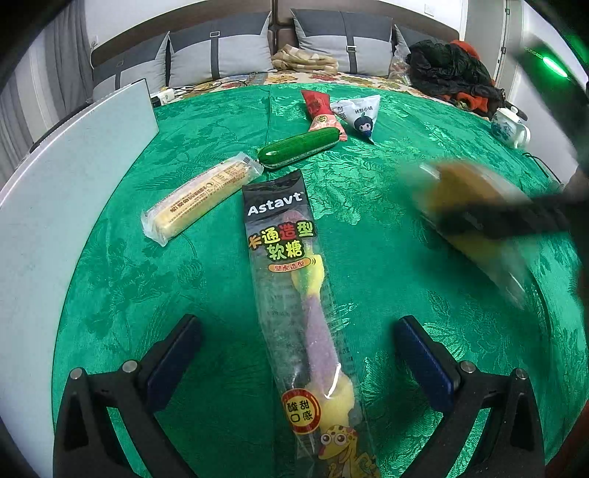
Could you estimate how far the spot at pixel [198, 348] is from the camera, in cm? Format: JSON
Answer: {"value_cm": 10.0}
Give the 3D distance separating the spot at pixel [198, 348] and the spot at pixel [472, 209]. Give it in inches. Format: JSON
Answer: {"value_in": 6.6}
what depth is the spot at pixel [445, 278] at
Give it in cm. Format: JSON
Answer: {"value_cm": 12.5}
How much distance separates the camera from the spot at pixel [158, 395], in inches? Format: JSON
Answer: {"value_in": 2.3}
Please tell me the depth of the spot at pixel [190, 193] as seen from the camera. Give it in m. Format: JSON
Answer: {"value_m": 0.149}
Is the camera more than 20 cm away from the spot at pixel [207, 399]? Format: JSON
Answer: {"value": false}
